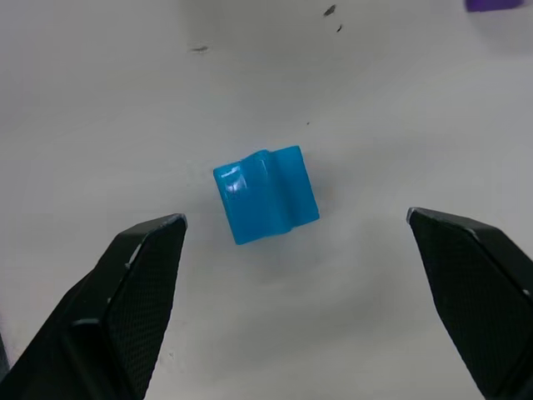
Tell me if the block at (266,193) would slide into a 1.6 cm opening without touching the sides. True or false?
false
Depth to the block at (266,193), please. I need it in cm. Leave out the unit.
11.5
